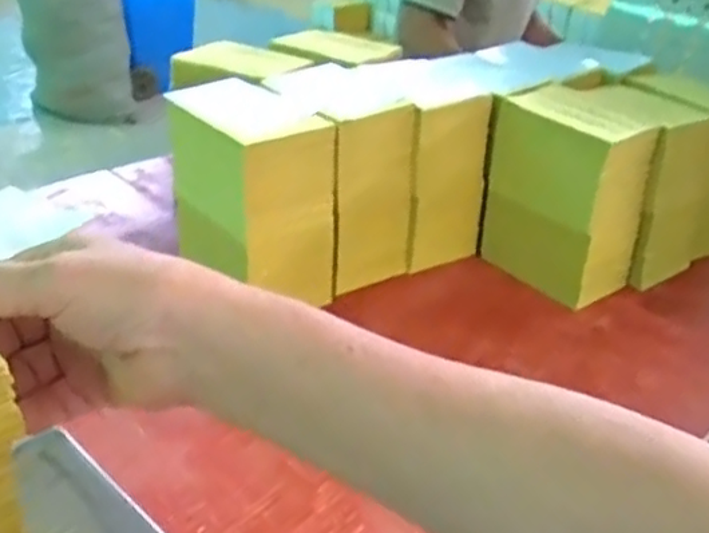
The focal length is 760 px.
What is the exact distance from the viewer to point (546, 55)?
50.44 inches

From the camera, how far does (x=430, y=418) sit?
29.3 cm

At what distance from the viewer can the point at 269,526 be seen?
59.9 centimetres

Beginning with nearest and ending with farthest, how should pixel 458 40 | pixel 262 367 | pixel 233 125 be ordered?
pixel 262 367, pixel 233 125, pixel 458 40

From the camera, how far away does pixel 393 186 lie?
913mm

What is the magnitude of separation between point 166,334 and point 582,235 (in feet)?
2.355

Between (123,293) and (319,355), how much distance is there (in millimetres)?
81

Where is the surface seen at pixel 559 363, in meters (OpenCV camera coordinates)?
(0.214, 0.101, 0.790)

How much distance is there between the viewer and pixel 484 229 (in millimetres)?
1010

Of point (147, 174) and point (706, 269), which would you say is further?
point (147, 174)

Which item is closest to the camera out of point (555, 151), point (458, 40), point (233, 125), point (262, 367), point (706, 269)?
point (262, 367)

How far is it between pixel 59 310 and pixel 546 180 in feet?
2.342

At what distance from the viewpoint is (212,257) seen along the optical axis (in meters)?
0.866

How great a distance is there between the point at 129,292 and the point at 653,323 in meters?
0.782

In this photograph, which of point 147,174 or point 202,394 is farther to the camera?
point 147,174

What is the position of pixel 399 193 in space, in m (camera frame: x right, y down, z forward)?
(0.054, -0.088, 0.918)

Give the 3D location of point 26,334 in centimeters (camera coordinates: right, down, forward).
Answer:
(-15.4, 3.2, 35.4)

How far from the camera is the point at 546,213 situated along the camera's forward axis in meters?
0.936

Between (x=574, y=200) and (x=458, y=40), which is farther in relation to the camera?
(x=458, y=40)

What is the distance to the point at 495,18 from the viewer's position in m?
1.540

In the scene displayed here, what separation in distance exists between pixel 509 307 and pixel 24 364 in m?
0.585

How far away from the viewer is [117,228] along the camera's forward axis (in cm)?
103.9

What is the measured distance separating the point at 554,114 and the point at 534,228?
15.1 centimetres
